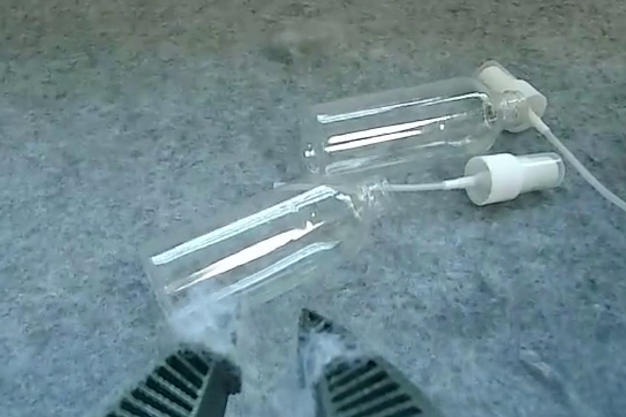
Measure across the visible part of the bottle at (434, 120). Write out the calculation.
Physical span: about 12.7 cm
Edges: (303, 153), (541, 94)
Apparent span = sqrt((541 - 303)^2 + (153 - 94)^2) = 245 px
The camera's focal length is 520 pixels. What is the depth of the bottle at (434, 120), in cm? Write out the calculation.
Depth = focal length * physical span / apparent span = 520 * 12.7 / 245 = 27.0 cm
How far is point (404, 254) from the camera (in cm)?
24.1
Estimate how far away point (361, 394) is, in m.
0.101
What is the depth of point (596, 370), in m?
0.204
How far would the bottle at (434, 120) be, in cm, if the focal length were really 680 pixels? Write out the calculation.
Depth = focal length * physical span / apparent span = 680 * 12.7 / 245 = 35.2 cm
